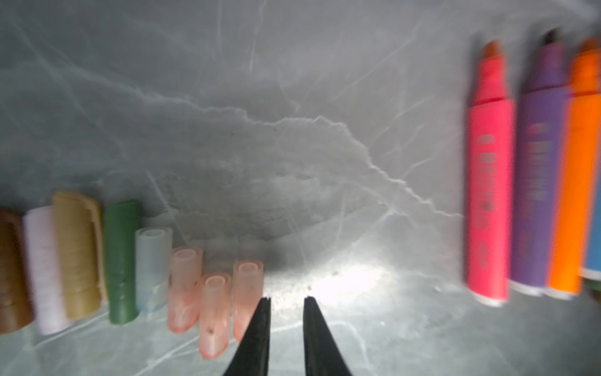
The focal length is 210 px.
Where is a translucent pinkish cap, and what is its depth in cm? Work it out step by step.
Location: (216, 289)
Endpoints: (199, 315), (229, 317)
Apparent size = √((229 - 199)² + (317 - 315)²) = 30 px
Real size ≈ 1.5 cm
Depth = focal length · real size / apparent size = 210 · 1.5 / 30 = 10.5 cm
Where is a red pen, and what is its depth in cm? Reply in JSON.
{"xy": [491, 111], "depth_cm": 10.0}
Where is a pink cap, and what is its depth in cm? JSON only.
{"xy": [186, 256], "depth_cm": 10.3}
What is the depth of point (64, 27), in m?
0.096
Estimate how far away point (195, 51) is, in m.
0.099
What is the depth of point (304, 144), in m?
0.107
